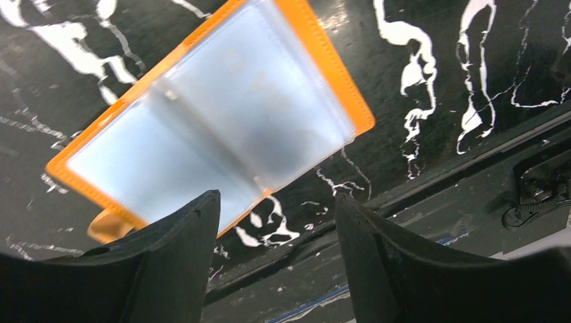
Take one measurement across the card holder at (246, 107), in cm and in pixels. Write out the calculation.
Actual size ~ 15.8 cm
Opposite edges: (101, 205), (329, 43)
Size in the image = sqrt((329 - 101)**2 + (205 - 43)**2) = 280 px
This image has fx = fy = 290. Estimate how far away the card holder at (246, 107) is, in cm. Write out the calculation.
Depth = focal length * actual size / size in the image = 290 * 15.8 / 280 = 16.4 cm
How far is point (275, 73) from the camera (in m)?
0.146
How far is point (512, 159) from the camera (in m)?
0.225
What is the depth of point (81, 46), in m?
0.135
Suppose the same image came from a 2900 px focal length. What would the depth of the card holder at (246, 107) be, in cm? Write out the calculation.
Depth = focal length * actual size / size in the image = 2900 * 15.8 / 280 = 163.6 cm
